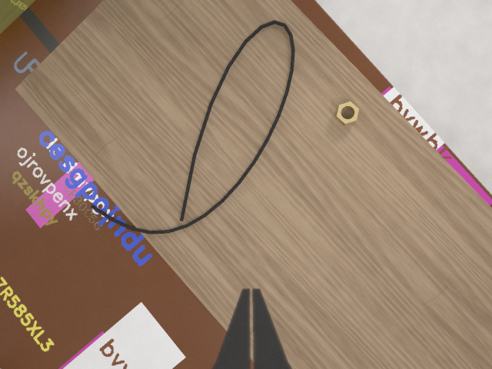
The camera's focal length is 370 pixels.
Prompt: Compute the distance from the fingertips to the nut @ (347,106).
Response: 28.7 cm, roughly.

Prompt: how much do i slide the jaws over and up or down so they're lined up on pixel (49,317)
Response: The move is 21.3 cm left and 21.5 cm down.

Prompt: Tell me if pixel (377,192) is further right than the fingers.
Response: yes

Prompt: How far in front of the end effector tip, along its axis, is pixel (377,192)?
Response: 24.3 cm or so.

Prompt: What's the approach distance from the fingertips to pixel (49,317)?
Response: Approximately 21.7 cm.

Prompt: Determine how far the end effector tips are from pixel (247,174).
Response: Looks like 26.9 cm.

